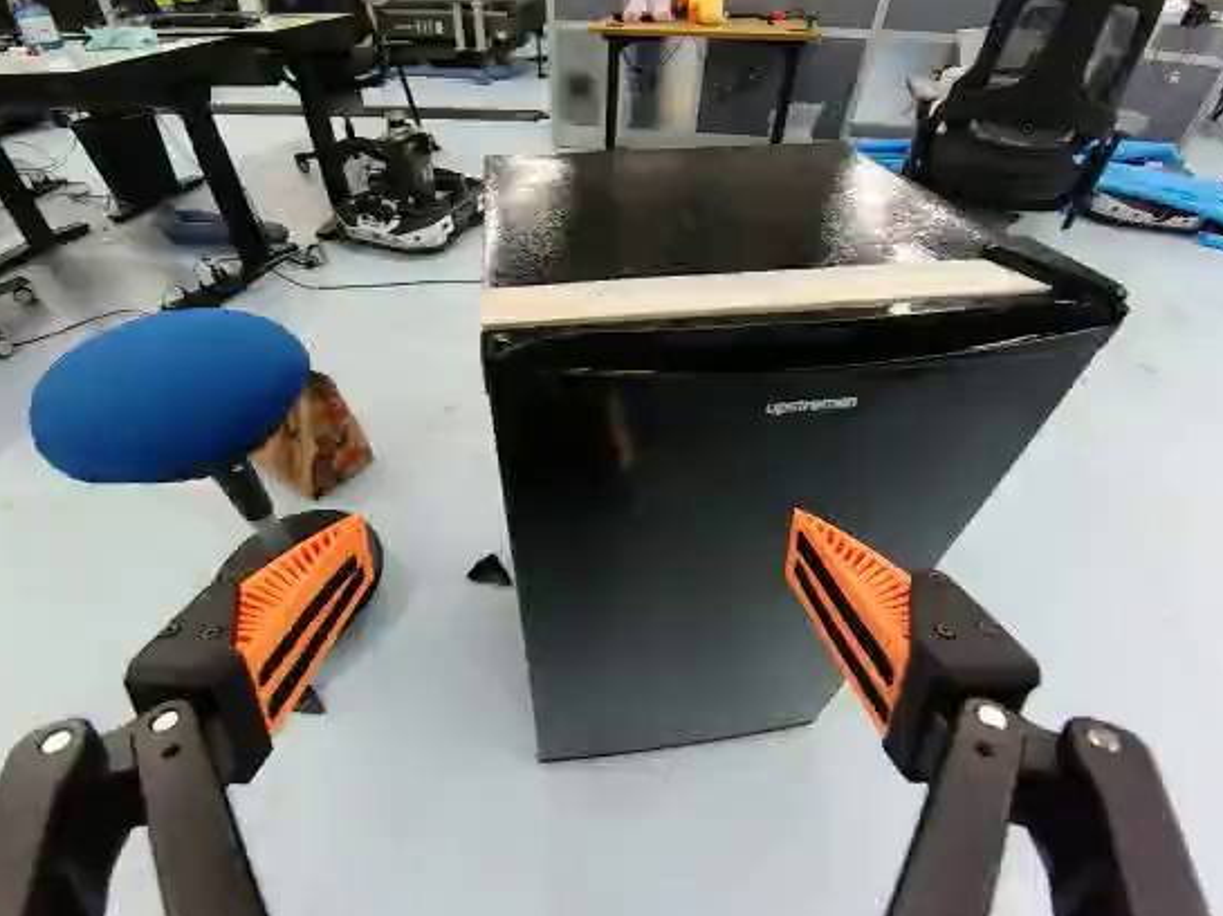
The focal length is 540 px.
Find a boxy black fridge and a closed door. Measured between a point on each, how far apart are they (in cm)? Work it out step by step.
Boxy black fridge: pixel (699, 456), depth ≈ 40.9 cm
Closed door: pixel (667, 591), depth ≈ 53.3 cm
Offset in the image plane ≈ 14.5 cm
Depth offset = 53.3 − 40.9 = 12.4 cm
Distance = √(offset in the image plane² + depth offset²) = √(14.5² + 12.4²) = 19.1 cm
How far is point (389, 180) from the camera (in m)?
2.253
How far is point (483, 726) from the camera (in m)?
0.891
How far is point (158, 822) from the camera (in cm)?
8.6
